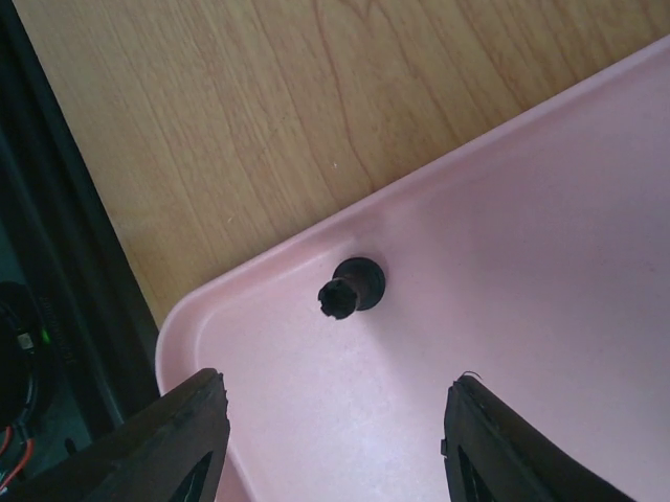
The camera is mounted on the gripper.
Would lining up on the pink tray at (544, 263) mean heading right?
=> yes
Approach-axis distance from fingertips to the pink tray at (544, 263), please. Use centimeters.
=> 3.5 cm
